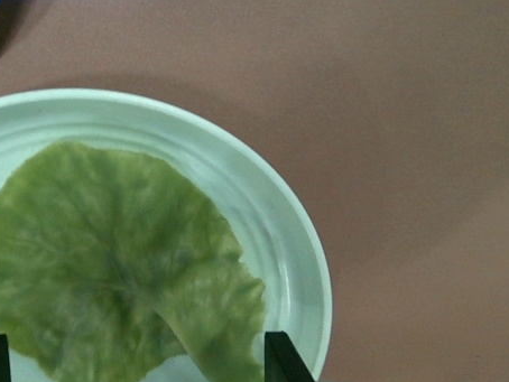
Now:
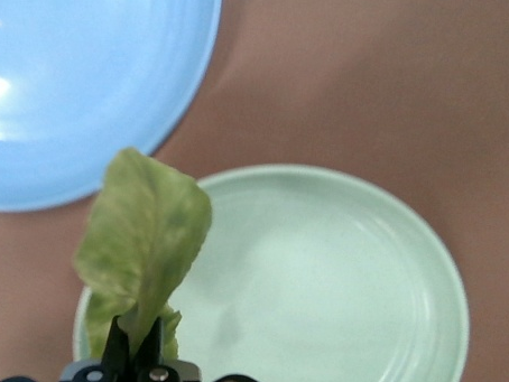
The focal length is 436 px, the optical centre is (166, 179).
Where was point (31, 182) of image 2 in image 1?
out of view
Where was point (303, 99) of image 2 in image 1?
[178, 11]
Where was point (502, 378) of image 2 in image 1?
[394, 375]
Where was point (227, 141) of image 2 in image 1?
[74, 61]
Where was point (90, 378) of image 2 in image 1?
on the gripper
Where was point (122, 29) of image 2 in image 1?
out of view
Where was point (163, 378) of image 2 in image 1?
on the gripper
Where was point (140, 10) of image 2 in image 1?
out of view
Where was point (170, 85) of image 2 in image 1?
out of view
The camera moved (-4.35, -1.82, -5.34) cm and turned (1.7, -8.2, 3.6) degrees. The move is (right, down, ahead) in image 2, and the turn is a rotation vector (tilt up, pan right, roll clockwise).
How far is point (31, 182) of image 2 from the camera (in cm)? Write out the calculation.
Same point in image 1: out of view, so can't triangulate
Estimated depth ≈ 21.0 cm
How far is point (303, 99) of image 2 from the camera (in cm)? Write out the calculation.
Same point in image 1: (178, 11)
Lens distortion: small
Without the rotation = (178, 11) rotated by (-1.7, 8.2, -3.6) degrees = (230, 21)
Disparity in y = 21 − 99 = -78 px
Pixels from centre = 21 − 179 = -158 px
Depth = (focal length × move down − pixels from centre × move ahead) ÷ disparity = (436 × (-1.82) − (-158) × (-5.34)) ÷ (-78) = (-793.52 − 843.72) ÷ (-78) = -1637.24 ÷ (-78) = 21.0 cm
